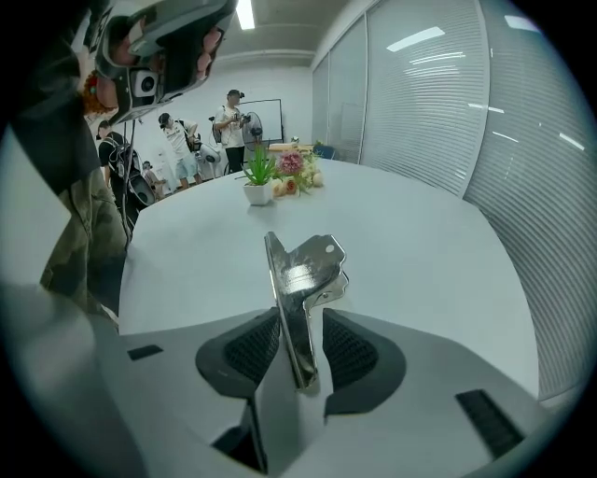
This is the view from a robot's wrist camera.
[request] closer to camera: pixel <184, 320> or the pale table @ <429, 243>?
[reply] Pixel <184, 320>.
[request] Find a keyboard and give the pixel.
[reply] No keyboard visible.
